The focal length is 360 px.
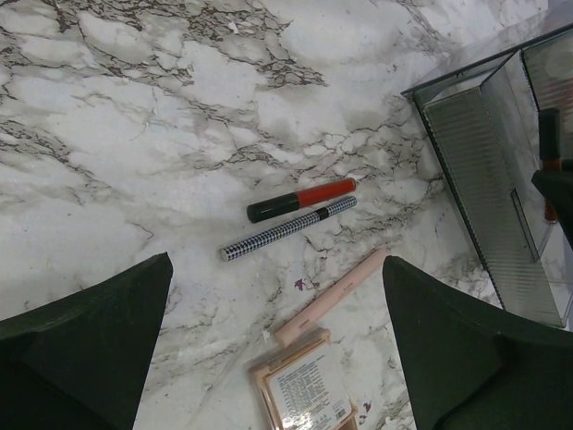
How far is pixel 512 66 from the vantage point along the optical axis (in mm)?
289

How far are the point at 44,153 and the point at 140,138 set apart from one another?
0.165 feet

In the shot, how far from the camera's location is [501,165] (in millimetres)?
274

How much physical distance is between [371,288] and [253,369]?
5.30 inches

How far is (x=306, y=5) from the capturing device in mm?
305

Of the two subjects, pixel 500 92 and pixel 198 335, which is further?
pixel 500 92

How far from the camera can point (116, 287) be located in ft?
0.35

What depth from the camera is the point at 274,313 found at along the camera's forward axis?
26.7cm

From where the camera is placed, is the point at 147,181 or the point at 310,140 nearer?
the point at 147,181

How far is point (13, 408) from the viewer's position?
0.219 feet

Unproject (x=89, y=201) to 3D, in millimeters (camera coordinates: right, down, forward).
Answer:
(-109, -8, 202)

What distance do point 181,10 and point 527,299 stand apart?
37.1 cm

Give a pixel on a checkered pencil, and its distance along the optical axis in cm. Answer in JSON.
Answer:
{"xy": [289, 228], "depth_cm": 26.9}

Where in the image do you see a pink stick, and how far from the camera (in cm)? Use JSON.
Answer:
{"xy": [330, 297], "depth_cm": 29.1}

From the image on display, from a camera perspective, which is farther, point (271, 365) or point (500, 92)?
point (500, 92)

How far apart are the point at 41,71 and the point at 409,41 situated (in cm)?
34.7

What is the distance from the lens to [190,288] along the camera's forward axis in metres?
0.23

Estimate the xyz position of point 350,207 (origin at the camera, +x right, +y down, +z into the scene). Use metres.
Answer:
(0.057, -0.006, 0.321)

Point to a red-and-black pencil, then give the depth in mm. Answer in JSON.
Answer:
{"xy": [303, 200], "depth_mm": 274}

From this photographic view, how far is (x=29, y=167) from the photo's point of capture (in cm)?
18.6
